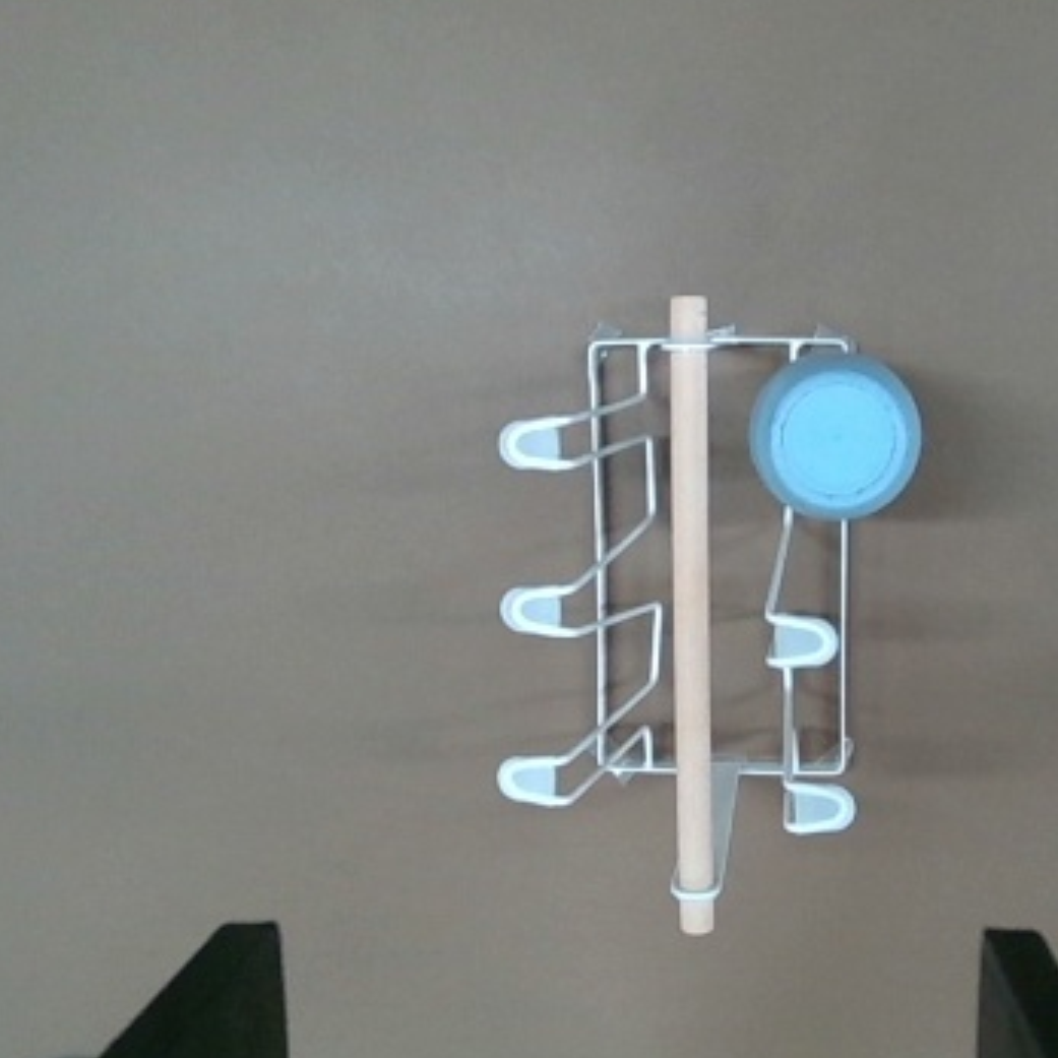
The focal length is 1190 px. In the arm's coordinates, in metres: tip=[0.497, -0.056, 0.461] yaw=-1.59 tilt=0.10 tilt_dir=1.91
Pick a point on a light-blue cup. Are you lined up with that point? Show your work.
Light-blue cup: pixel (833, 425)
Where the gripper would land: (767, 561)
Gap right in the picture ≈ 0.033 m
Gap up in the picture ≈ 0.074 m
Picture right, in the arm's axes = (cos(yaw), sin(yaw)) = (cos(-1.59), sin(-1.59)) = (-0.019, -1.000)
Picture up, in the arm's axes = (-sin(yaw), cos(yaw)) = (1.000, -0.019)
Move = gap right * picture right + gap up * picture up = 0.033 * (-0.019, -1.000) + 0.074 * (1.000, -0.019) = (0.073, -0.034) m
New position = tip + move = (0.497, -0.056) + (0.073, -0.034) = (0.570, -0.090) m
Length of the move = sqrt(0.073^2 + (-0.034)^2) = 0.081 m
Lined up (within 0.02 m)? 0.081 >= 0.02, so no
